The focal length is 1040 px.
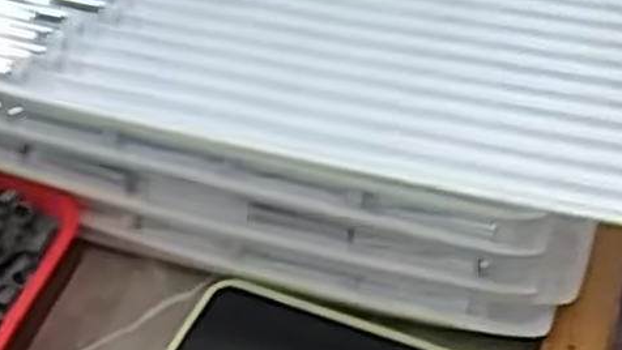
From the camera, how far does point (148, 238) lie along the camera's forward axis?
0.56 metres

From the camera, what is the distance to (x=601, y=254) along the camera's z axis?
0.49 metres

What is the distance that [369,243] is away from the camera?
20.12 inches

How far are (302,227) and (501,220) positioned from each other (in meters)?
0.10

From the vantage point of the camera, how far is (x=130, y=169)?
1.757 ft

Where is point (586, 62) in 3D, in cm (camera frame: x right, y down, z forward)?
(13.7, -5.7, 53.5)

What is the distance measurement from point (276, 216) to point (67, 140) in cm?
11.9

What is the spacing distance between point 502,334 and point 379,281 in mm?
63

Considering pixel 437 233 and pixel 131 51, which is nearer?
pixel 437 233

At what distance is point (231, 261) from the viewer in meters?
0.55

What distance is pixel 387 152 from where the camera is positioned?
47.7cm

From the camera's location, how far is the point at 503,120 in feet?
1.64

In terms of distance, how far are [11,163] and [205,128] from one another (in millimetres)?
132

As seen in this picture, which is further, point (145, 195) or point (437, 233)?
point (145, 195)

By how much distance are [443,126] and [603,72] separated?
9.2 cm

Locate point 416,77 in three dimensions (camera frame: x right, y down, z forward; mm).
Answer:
(52, -49, 530)

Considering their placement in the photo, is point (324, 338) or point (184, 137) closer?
point (184, 137)

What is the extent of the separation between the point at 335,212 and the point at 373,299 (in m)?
0.05

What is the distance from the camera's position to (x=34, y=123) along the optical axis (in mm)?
545

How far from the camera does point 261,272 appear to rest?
0.54 metres

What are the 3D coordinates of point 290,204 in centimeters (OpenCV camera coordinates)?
(-1.0, 1.4, 51.4)
